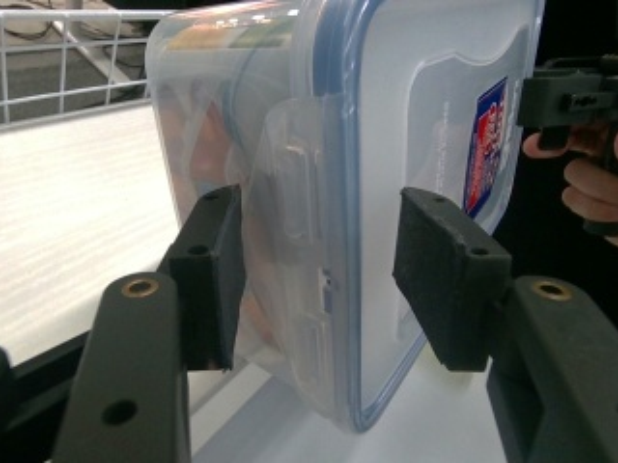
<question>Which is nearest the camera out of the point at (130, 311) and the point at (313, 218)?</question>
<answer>the point at (130, 311)</answer>
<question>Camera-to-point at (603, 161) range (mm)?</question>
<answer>268 millimetres</answer>
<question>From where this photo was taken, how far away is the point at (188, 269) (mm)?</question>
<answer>80 millimetres</answer>
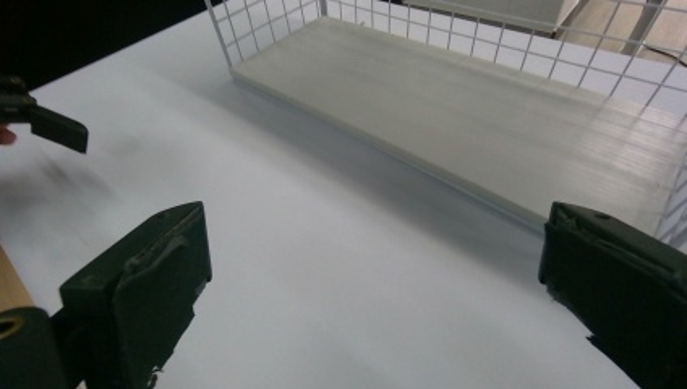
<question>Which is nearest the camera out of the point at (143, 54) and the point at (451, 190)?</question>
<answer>the point at (451, 190)</answer>
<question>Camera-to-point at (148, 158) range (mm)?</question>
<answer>322 millimetres</answer>
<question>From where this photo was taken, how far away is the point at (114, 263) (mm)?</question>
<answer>62 millimetres</answer>
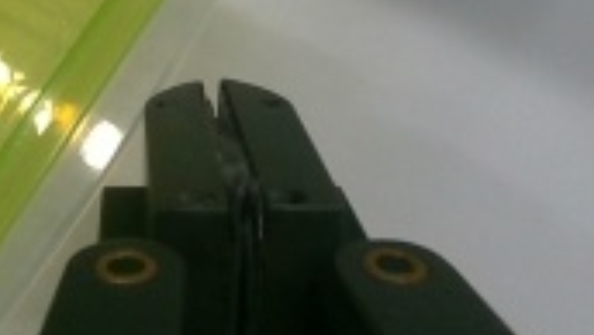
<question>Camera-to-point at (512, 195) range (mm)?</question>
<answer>150 millimetres</answer>
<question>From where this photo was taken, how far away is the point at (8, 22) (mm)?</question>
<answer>151 millimetres</answer>
